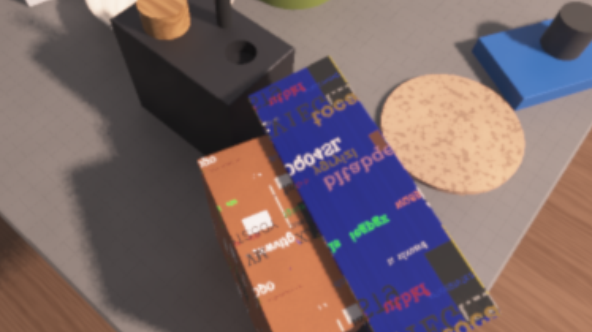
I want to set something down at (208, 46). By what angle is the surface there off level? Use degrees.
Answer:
0°.
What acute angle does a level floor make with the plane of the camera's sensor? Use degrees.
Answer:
30°.
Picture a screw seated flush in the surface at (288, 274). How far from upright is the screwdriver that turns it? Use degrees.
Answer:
0°.
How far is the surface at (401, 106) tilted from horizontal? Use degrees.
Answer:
0°.
